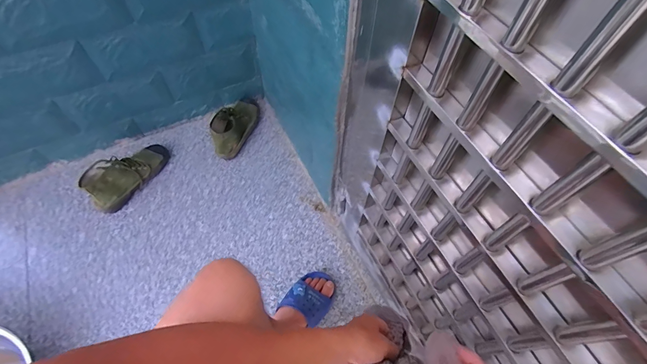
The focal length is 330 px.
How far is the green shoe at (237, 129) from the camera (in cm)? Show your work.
Opposite edges: (252, 99), (216, 154)
Physical span across the view ≈ 21.7 cm
Span in pixels = √((252 - 216)² + (154 - 99)²) = 66 px
Depth = focal length × physical span / span in pixels = 330 × 21.7 / 66 = 108.5 cm
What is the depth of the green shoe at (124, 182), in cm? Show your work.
Opposite edges: (95, 206), (162, 145)
Physical span across the view ≈ 27.0 cm
Span in pixels = √((162 - 95)² + (206 - 145)²) = 91 px
Depth = focal length × physical span / span in pixels = 330 × 27.0 / 91 = 97.9 cm
